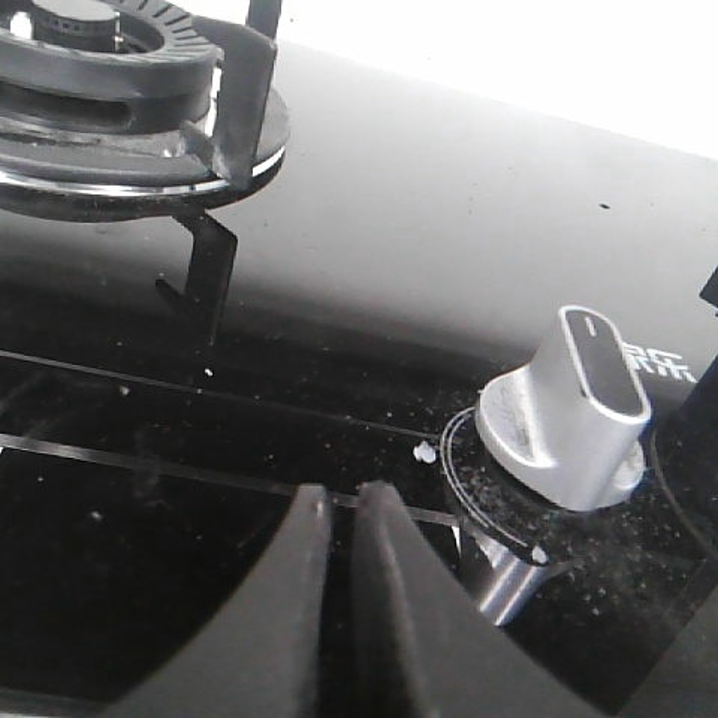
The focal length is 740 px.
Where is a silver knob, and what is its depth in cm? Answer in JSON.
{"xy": [572, 404], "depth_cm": 16.4}
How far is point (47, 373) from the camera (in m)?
0.177
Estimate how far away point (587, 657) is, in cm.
15.1
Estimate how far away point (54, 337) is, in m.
0.188
